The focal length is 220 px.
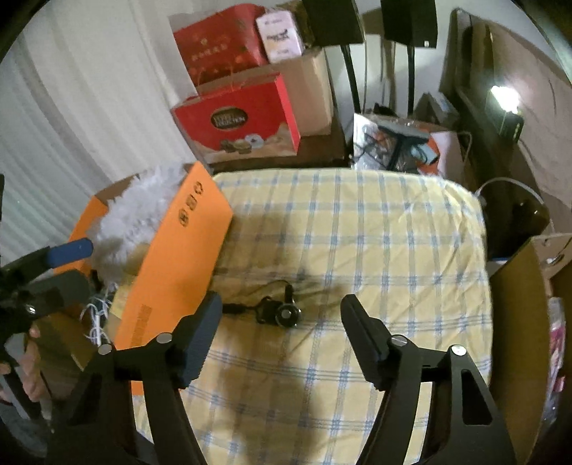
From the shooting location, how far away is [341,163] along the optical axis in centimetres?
57.9

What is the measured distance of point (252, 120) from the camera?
1.743 feet

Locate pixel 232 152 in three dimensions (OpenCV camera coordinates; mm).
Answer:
(-153, -266, 646)

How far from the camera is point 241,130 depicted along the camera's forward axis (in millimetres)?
564

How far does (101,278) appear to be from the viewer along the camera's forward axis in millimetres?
224

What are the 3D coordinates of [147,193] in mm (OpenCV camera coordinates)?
(-148, -48, 207)

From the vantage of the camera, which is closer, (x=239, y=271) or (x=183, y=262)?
(x=183, y=262)

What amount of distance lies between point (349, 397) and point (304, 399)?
3.9 cm

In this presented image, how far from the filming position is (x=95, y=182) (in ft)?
1.172

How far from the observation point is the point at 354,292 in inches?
7.75

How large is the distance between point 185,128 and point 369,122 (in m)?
0.549

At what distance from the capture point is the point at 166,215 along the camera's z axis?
0.575ft

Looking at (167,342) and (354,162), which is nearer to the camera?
(167,342)

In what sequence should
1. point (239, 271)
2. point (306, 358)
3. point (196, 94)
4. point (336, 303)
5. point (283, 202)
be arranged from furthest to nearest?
point (196, 94)
point (283, 202)
point (239, 271)
point (336, 303)
point (306, 358)

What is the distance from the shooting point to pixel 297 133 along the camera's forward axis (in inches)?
24.66

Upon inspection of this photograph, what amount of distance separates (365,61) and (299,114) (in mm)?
466

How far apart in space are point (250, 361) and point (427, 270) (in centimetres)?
19.6
